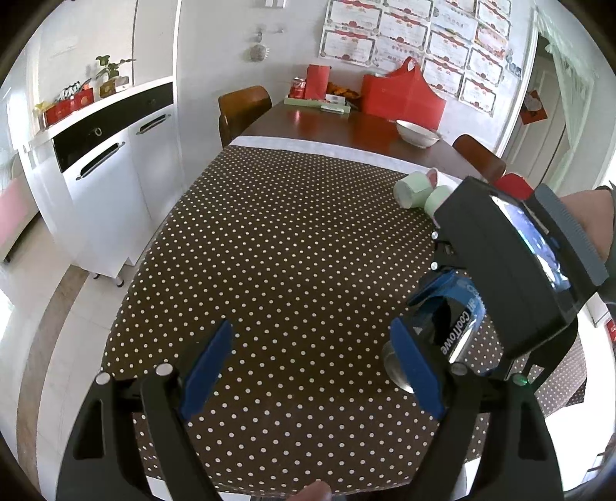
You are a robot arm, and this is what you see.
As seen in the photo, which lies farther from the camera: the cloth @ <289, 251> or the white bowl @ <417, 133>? the white bowl
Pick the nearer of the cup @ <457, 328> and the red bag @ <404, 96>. the cup
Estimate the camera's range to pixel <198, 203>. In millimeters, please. 315 millimeters
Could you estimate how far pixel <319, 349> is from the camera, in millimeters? 203 millimeters
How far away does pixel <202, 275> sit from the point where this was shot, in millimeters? 237 millimeters
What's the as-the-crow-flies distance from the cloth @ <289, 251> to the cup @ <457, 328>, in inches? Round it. 8 inches
